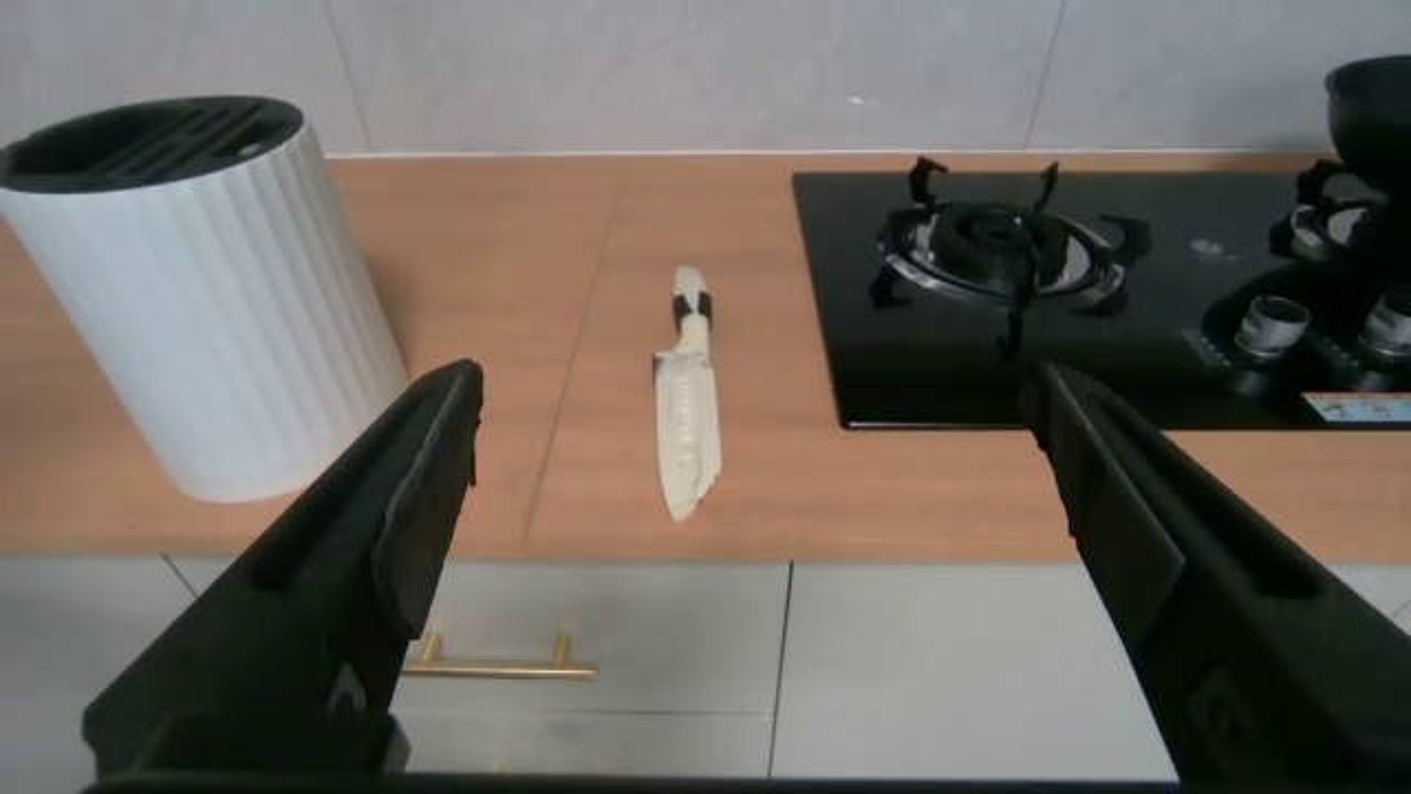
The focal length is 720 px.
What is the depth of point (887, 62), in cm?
81.4
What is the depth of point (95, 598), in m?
0.463
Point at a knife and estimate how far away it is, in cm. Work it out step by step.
Location: (688, 398)
Edges: (655, 395), (717, 391)
Apparent size = sqrt((717 - 655)^2 + (395 - 391)^2) = 62 px
Physical size: about 4.2 cm
Distance from the camera = focal length * physical size / apparent size = 720 * 4.2 / 62 = 48.8 cm
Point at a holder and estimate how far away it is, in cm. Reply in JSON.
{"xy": [210, 287], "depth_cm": 34.9}
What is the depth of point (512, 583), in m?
0.456
